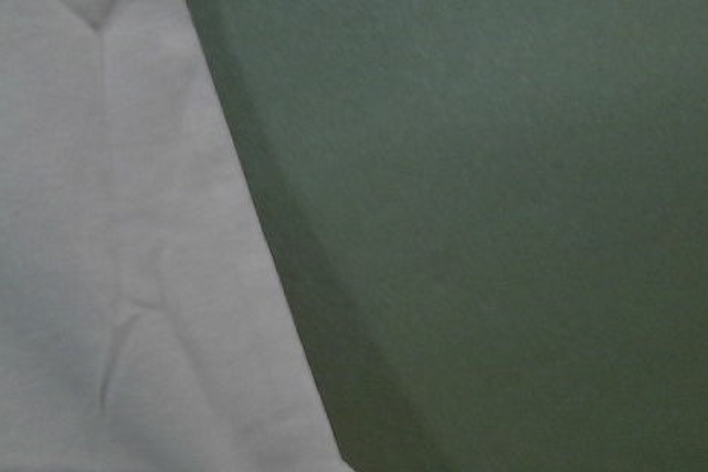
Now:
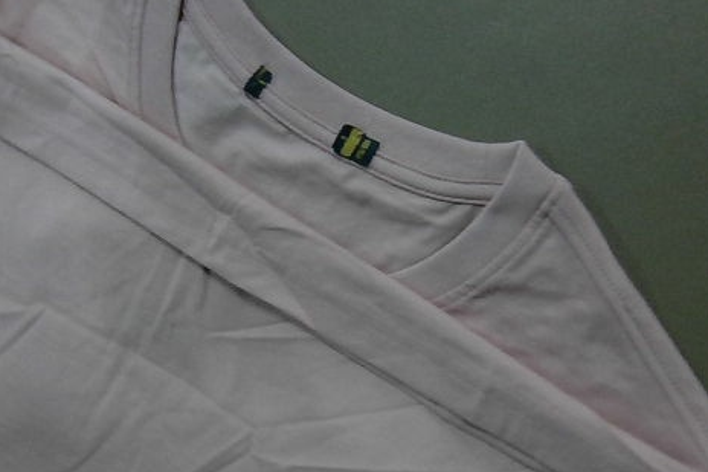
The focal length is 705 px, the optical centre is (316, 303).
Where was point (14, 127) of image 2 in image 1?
out of view
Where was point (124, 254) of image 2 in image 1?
out of view
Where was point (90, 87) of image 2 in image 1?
out of view
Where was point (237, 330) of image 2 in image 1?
out of view
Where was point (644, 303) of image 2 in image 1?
out of view
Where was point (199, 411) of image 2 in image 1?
out of view
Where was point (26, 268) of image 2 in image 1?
out of view
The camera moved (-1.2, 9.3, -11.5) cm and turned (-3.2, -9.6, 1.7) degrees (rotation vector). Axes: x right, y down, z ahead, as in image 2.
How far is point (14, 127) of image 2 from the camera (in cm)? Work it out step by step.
Same point in image 1: out of view, so can't triangulate
Depth by eye: about 33.1 cm
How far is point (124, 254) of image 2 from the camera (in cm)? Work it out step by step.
Same point in image 1: out of view, so can't triangulate
Depth by eye: about 32.0 cm
